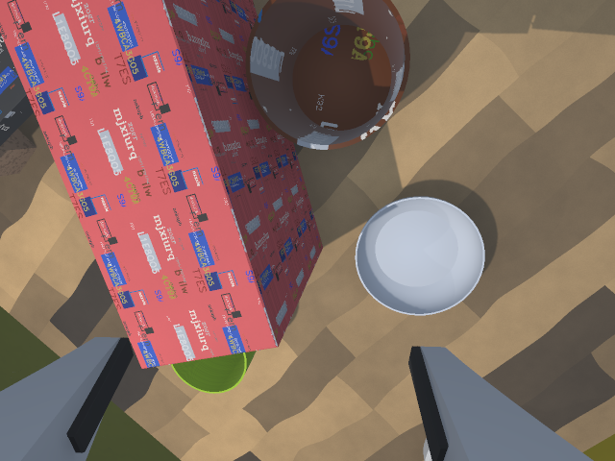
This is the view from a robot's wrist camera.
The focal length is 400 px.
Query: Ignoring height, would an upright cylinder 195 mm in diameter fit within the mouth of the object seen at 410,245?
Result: No.
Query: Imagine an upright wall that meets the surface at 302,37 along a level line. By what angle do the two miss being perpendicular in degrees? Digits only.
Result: 84
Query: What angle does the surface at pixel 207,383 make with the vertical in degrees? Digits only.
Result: 1
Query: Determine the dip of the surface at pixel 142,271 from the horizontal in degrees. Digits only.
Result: 0
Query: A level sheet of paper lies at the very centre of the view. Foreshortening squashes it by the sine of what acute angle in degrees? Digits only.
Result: 71
